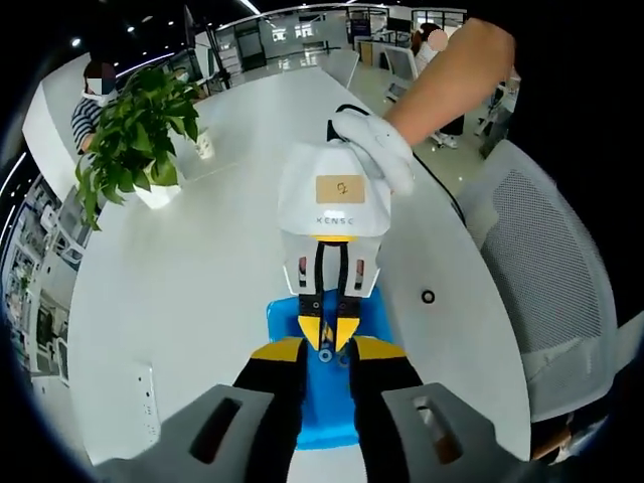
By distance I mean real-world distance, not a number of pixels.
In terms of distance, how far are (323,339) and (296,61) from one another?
567.4 cm

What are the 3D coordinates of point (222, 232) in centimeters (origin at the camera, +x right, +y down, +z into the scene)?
(-18.6, -1.6, 35.1)

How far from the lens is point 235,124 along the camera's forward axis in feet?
2.07

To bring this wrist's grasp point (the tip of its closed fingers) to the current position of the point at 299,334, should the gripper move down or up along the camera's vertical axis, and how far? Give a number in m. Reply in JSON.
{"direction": "down", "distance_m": 0.056}

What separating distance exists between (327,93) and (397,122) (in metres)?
0.71

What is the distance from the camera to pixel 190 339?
0.809ft

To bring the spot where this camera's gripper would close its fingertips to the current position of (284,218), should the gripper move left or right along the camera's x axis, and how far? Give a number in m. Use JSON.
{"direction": "left", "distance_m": 0.026}

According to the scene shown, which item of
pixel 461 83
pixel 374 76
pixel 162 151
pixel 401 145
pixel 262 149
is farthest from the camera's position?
pixel 374 76

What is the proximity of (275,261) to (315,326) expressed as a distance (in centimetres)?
14.7

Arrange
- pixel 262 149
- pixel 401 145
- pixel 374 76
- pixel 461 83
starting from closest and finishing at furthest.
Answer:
pixel 401 145, pixel 461 83, pixel 262 149, pixel 374 76

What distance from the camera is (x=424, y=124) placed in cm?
17.8

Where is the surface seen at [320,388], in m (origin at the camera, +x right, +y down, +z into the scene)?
(-0.006, 0.172, 0.204)

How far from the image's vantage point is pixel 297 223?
10.9 centimetres

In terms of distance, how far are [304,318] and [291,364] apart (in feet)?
0.37

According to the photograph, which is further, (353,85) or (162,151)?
(353,85)

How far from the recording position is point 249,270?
0.997ft

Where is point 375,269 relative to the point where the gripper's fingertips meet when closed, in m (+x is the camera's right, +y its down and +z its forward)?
(0.039, -0.035, 0.063)

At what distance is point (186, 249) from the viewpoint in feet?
1.12

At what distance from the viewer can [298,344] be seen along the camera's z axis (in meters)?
0.09

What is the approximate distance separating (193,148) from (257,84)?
813 millimetres

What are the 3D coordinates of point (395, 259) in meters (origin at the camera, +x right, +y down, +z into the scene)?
(0.099, 0.025, 0.289)

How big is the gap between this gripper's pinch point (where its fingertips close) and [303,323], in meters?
0.08

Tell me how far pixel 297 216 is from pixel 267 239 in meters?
0.24

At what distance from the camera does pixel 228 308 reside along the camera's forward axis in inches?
10.71

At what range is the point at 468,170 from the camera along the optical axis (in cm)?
141.1

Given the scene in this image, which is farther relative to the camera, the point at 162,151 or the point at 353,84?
the point at 353,84

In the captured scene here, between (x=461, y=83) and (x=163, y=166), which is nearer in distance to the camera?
(x=461, y=83)
